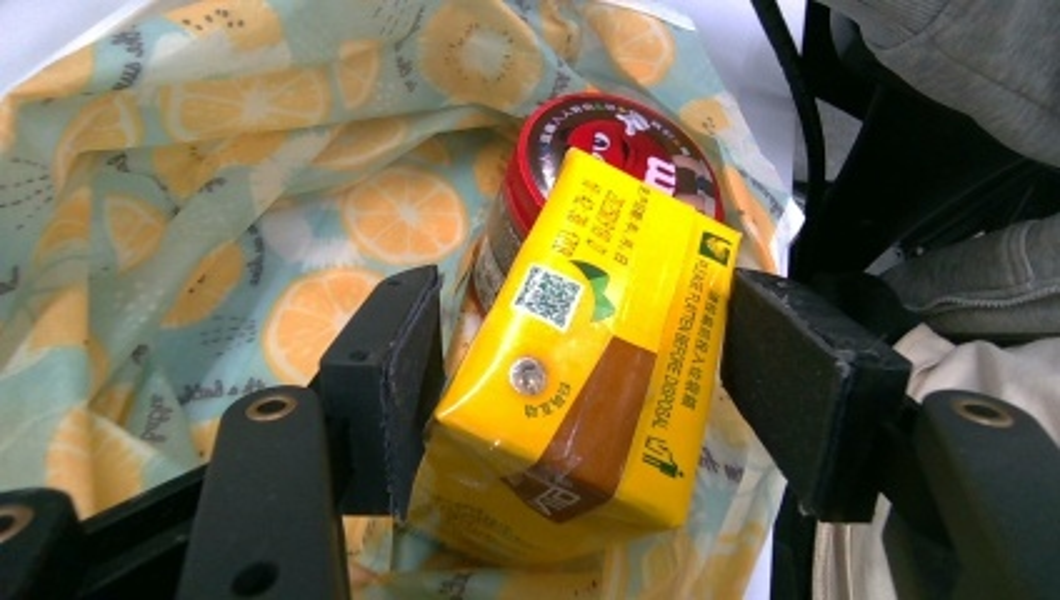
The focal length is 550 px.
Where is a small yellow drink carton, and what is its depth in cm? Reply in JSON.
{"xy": [558, 471], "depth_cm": 7.6}
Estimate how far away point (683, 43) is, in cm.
18.8
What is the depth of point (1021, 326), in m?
0.302
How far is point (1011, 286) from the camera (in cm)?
30.2
